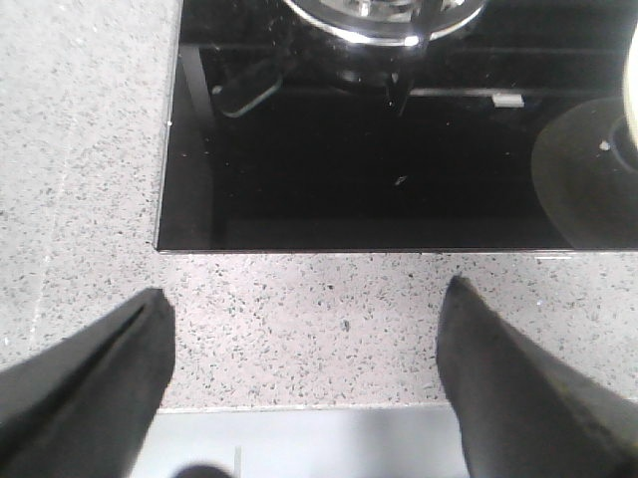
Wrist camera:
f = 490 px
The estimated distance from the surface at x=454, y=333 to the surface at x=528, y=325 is 195 millimeters.
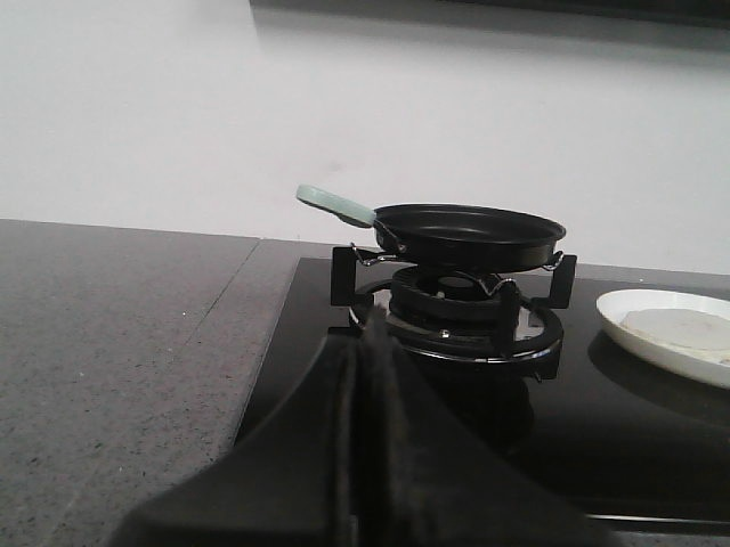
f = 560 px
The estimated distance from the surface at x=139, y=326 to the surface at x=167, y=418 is 140 millimeters.
